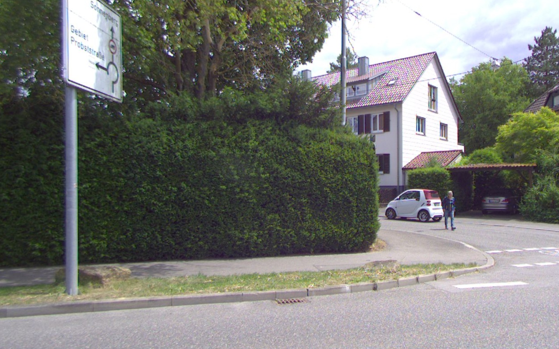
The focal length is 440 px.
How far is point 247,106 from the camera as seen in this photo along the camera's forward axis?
11340 mm

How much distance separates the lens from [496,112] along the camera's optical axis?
49.1 meters

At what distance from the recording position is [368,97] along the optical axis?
32.0 meters

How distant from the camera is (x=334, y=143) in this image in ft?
38.3

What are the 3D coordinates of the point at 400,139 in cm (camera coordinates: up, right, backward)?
(239, 844, -3010)

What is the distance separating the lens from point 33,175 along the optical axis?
995cm

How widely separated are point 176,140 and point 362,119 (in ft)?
76.9

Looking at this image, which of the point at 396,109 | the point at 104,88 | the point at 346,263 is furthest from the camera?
the point at 396,109

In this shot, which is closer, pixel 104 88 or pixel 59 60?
pixel 59 60

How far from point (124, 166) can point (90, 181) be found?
2.51 feet

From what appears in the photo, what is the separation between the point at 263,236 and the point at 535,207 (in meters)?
16.0

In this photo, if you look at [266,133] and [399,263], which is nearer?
[399,263]

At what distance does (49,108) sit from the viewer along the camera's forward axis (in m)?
11.0

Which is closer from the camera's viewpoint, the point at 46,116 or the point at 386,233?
the point at 46,116

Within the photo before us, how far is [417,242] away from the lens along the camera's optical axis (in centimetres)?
1270

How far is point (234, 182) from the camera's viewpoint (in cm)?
1079

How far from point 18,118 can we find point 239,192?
4.96 metres

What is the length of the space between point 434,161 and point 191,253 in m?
19.8

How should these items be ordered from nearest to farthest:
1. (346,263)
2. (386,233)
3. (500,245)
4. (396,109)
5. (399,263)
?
(399,263) < (346,263) < (500,245) < (386,233) < (396,109)

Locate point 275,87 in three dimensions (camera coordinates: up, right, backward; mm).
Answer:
(2209, -94, -11837)

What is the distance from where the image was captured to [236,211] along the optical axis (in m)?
10.8

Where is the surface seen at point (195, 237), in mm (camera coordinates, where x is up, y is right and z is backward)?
(-1423, -1959, -10599)

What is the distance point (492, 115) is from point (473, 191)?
70.5 feet
